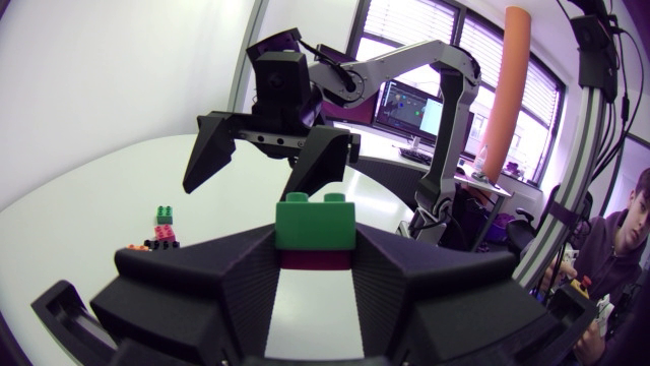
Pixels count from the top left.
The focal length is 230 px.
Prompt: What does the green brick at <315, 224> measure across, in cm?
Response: Around 2.0 cm.

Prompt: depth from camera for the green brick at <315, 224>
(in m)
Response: Around 0.094 m.

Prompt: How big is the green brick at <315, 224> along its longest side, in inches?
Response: Around 1.3 in.

